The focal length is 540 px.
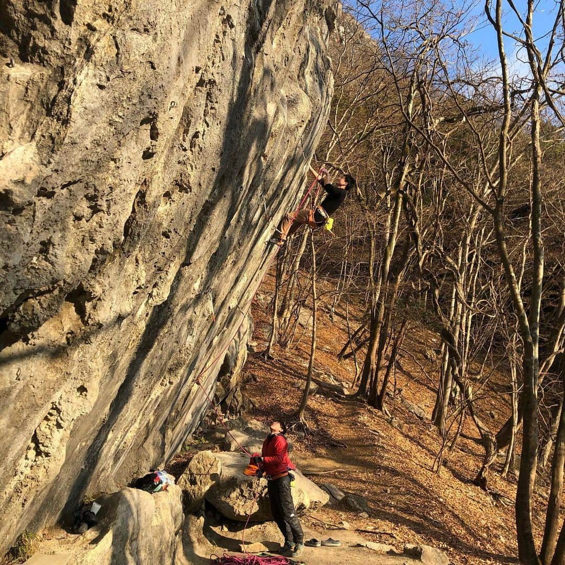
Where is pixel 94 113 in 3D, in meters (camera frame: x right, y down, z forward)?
(-0.99, -0.89, 2.82)

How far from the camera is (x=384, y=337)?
46.0 ft

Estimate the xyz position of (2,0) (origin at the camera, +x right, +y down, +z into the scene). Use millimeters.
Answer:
(-1318, -1328, 2527)

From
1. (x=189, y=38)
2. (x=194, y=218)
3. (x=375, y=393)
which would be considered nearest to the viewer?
(x=189, y=38)

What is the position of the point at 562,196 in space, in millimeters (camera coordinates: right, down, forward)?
(7194, -2214, 13797)

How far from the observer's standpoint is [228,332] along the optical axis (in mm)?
8336

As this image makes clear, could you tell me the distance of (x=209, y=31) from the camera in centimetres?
392

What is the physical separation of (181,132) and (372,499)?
7690mm

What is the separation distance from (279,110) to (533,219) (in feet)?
12.0

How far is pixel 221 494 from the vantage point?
275 inches

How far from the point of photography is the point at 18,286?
2.71 metres

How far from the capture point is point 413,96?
12.6 m

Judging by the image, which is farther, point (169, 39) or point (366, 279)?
point (366, 279)

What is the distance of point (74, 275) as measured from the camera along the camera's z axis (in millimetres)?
3135

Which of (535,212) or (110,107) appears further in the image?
(535,212)

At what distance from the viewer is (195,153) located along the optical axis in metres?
4.19

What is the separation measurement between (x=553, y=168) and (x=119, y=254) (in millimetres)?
13592

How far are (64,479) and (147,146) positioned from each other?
2631mm

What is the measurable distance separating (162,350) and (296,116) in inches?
126

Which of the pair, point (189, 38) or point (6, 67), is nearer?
point (6, 67)

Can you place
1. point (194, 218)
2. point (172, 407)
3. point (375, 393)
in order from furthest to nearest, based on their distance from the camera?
point (375, 393) → point (172, 407) → point (194, 218)

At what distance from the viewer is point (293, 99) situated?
650 centimetres

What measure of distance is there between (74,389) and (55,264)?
44.9 inches
